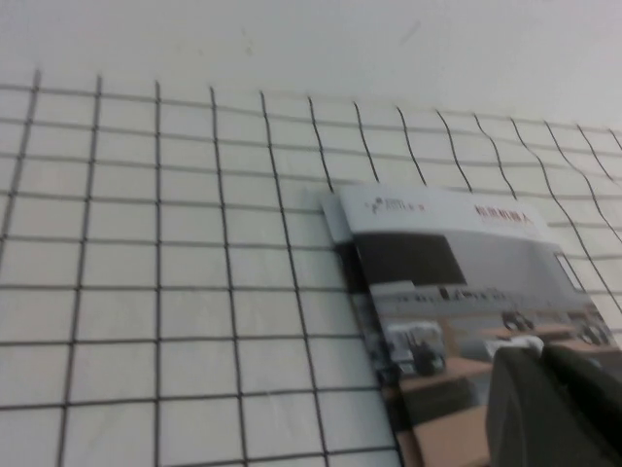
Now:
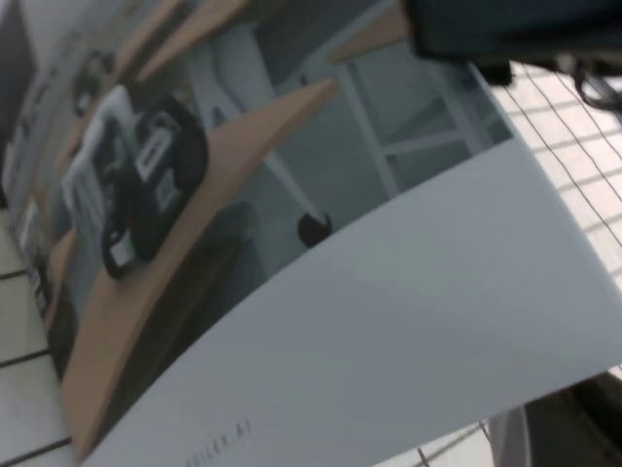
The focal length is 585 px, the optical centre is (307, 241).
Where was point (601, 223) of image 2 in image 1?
out of view
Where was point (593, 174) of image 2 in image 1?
out of view
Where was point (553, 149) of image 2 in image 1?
out of view
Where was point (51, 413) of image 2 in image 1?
[365, 436]
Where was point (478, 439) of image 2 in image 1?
out of view
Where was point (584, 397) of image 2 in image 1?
on the gripper
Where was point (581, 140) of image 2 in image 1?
out of view
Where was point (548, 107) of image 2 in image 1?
out of view
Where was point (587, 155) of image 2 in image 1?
out of view
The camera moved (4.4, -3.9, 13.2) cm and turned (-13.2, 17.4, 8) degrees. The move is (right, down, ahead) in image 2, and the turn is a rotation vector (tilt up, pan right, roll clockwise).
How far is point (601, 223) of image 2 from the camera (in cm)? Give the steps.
Match in image 1: out of view, so can't triangulate
Depth: about 52.1 cm
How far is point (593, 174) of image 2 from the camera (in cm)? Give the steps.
Match in image 1: out of view, so can't triangulate
Depth: about 55.9 cm
